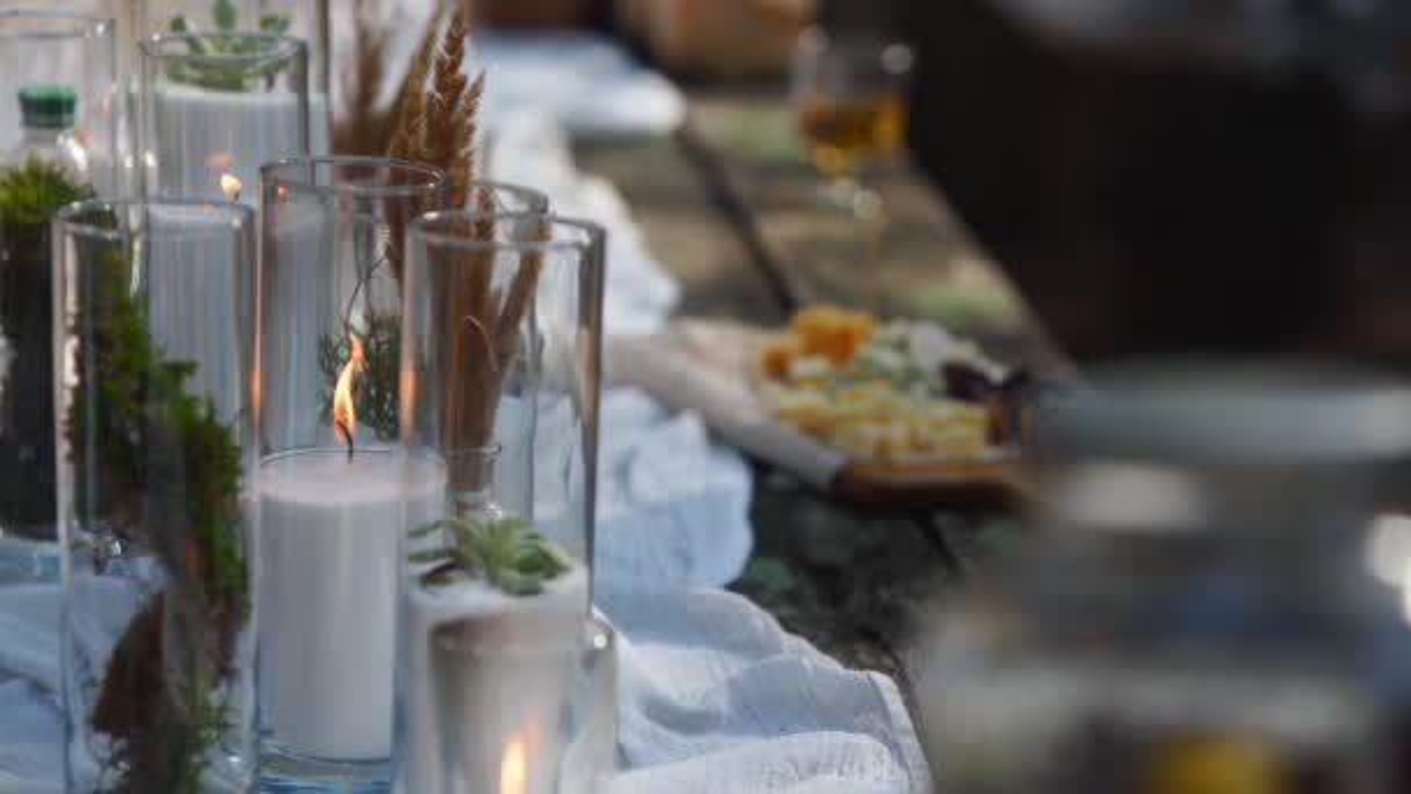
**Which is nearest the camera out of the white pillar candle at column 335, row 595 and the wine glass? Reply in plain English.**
The white pillar candle is the nearer one.

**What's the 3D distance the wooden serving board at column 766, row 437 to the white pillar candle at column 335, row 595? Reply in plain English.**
My estimate is 0.6 m.

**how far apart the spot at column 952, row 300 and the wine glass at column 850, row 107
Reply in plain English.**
About 0.3 m.

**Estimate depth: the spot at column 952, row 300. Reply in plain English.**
2.6 m from the camera.

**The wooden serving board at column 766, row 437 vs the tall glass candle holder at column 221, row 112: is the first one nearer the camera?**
No

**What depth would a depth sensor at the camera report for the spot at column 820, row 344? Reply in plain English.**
Somewhere near 2.3 m.

